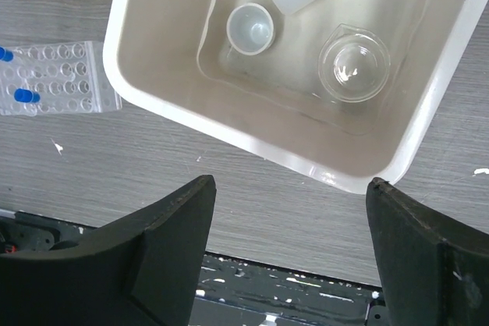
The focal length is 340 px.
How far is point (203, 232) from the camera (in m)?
0.133
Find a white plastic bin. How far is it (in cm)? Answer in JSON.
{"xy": [251, 99], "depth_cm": 30.1}
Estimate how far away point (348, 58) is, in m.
0.328
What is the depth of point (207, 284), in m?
0.419
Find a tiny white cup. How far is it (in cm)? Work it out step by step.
Location: (249, 29)
Opposite edges: (239, 7), (261, 51)
Size in the image = sqrt((261 - 239)^2 + (51 - 7)^2) = 49 px
Actual size: about 4.4 cm
Depth = focal length * actual size / size in the image = 340 * 4.4 / 49 = 30.5 cm
